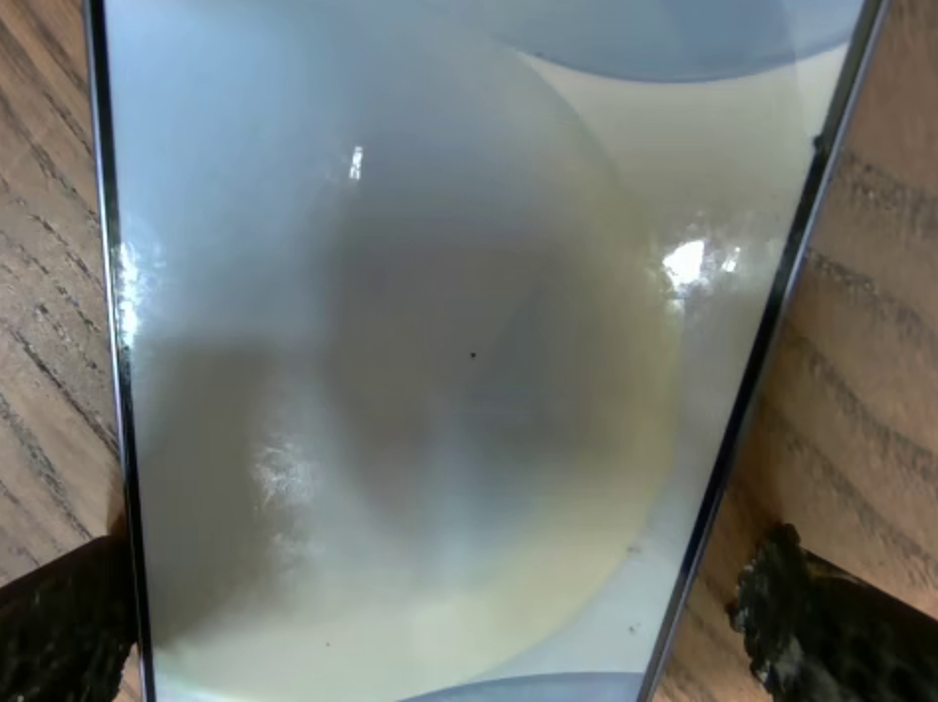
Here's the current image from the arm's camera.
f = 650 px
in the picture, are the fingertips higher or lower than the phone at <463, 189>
lower
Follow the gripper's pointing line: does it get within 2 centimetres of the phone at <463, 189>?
no
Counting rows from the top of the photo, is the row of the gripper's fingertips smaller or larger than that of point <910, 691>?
smaller
